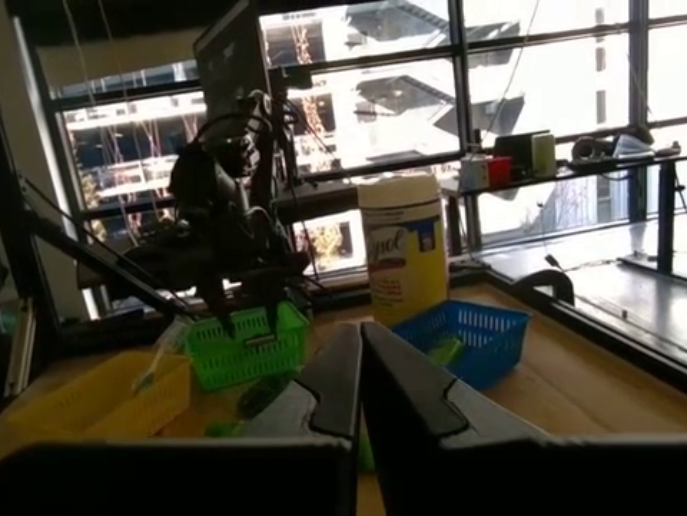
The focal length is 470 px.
### Quick one: depth of the spot at (221, 220) (centimeters)?
56.2cm.

### Tell me the distance from the viewpoint to the spot at (171, 46). (Unit: centimeters)
300.5cm.

### depth from camera for the spot at (422, 295)
(Unit: centimeters)
58.1cm.

### Quick one: depth of the spot at (384, 115) (centimeters)?
345.3cm.

